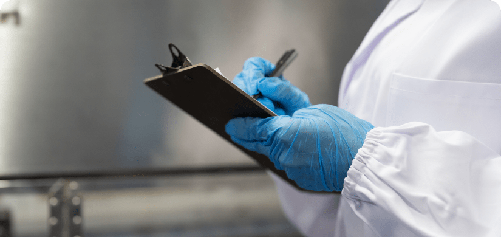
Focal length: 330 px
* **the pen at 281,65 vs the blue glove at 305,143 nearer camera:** The blue glove.
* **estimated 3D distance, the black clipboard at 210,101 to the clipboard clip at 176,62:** 6.8cm.
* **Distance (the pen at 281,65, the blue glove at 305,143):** 16.9cm.
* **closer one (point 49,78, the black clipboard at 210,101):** The black clipboard at 210,101.
